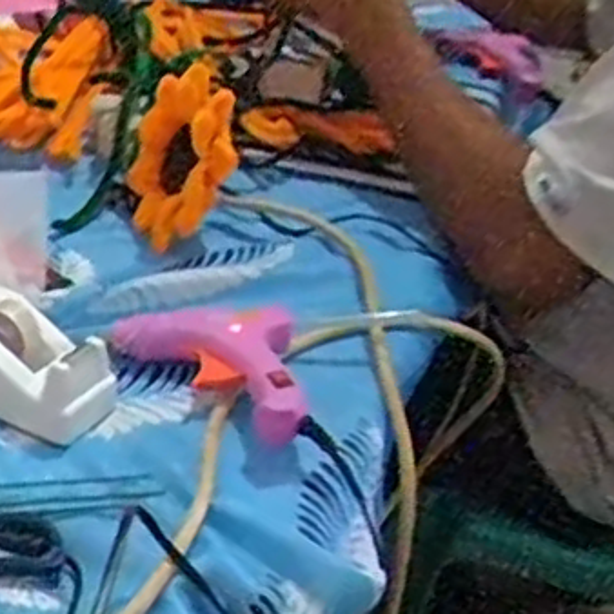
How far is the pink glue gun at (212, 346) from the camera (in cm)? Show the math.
Opposite edges: (114, 323), (295, 437)
Physical size ~ 11.6 cm
Size in pixels = sqrt((295 - 114)**2 + (437 - 323)**2) = 214 px
Focal length ~ 1040 px
Depth = focal length * physical size / size in pixels = 1040 * 11.6 / 214 = 56.4 cm
